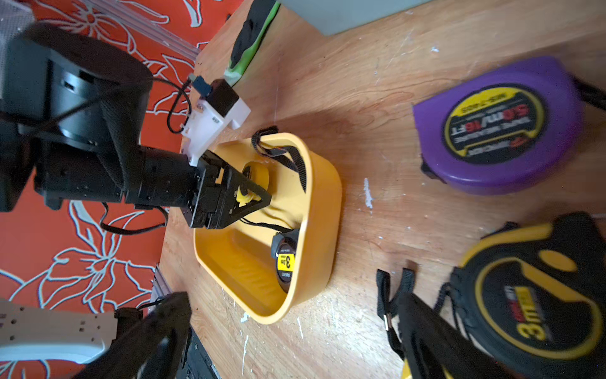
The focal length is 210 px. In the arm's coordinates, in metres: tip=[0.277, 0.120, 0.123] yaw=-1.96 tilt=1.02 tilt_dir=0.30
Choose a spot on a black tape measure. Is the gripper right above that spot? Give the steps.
Black tape measure: at (529, 280)
Spot straight below the gripper: (384, 283)
Gap right in the image ≈ 0.074 m
Gap up in the image ≈ 0.010 m
Image right, in the arm's axes = (cos(yaw), sin(yaw)) = (cos(-1.96), sin(-1.96)) = (-0.379, -0.925)
Image up, in the arm's axes = (-sin(yaw), cos(yaw)) = (0.925, -0.379)
Move = gap right · image right + gap up · image up = 0.074 · (-0.379, -0.925) + 0.010 · (0.925, -0.379) = (-0.019, -0.072) m
New position = tip + move = (0.277, 0.120) + (-0.019, -0.072) = (0.258, 0.048) m
Length of the move = √((-0.019)² + (-0.072)²) = 0.074 m
Lined up (within 0.02 m)? 0.074 ≥ 0.02, so no
